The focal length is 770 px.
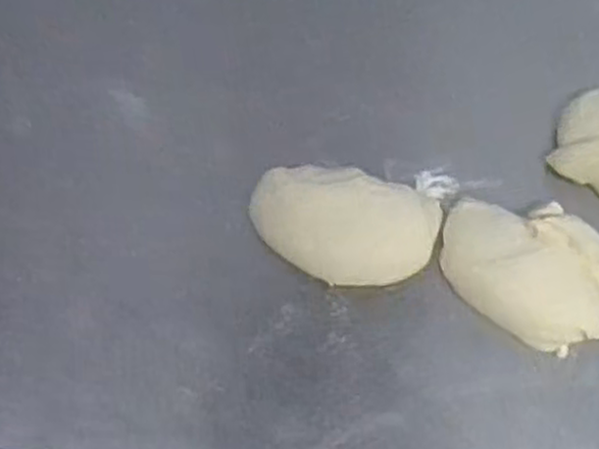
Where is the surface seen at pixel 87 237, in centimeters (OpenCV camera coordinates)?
(-16.3, 1.0, 60.3)

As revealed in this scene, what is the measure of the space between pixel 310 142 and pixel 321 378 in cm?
20.1

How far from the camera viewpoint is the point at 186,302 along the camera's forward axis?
57.5 centimetres

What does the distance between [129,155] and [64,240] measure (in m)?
0.084

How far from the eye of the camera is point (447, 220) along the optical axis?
0.555m

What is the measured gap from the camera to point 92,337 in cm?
57.4

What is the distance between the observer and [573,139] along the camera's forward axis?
1.868 ft

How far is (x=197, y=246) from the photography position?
58.9cm

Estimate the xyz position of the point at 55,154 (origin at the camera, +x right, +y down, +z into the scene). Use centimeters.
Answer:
(-19.6, -5.6, 62.8)

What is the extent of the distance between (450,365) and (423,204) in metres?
0.116

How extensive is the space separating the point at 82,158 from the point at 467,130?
0.313m

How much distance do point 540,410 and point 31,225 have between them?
15.84 inches

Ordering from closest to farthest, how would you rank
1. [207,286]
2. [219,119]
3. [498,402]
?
[498,402] → [207,286] → [219,119]

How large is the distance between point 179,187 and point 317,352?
17.4 centimetres

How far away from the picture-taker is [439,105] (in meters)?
0.647

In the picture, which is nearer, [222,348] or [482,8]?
[222,348]

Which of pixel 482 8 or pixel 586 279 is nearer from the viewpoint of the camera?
pixel 586 279

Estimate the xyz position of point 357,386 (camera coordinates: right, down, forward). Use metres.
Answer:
(0.040, 0.112, 0.532)

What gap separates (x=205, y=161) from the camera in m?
0.624

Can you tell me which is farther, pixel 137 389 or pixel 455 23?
pixel 455 23

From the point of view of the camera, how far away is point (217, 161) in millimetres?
623

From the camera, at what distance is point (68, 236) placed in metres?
0.604

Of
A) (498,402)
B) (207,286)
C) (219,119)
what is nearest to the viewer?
(498,402)
